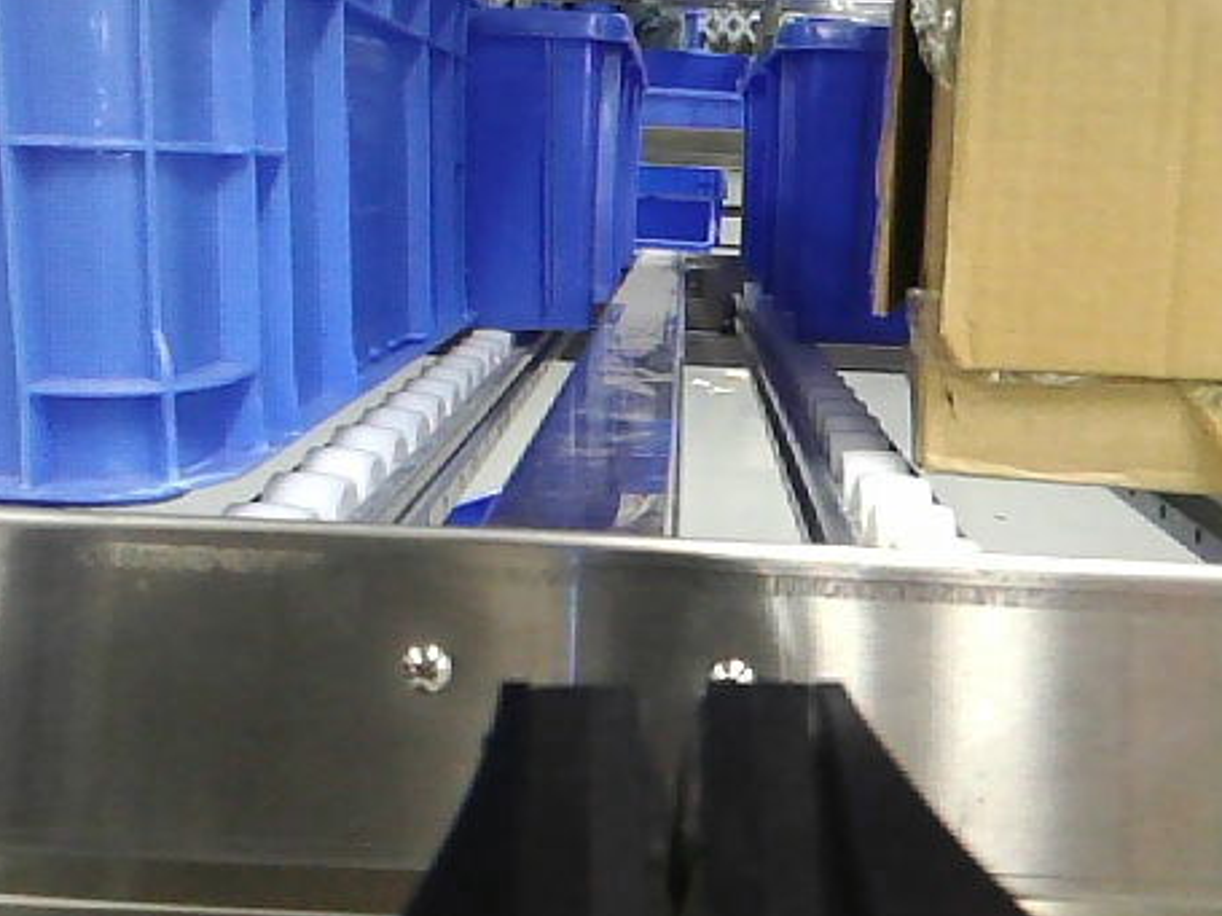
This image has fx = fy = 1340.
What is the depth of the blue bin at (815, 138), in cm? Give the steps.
Real span ~ 17.5 cm
Edges: (808, 23), (828, 339)
Span in pixels = sqrt((828 - 808)**2 + (339 - 23)**2) = 317 px
Distance = focal length * real span / span in pixels = 1340 * 17.5 / 317 = 74.0 cm
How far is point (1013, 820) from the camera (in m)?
0.247
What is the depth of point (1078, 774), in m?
0.247
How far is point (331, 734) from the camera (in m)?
0.245
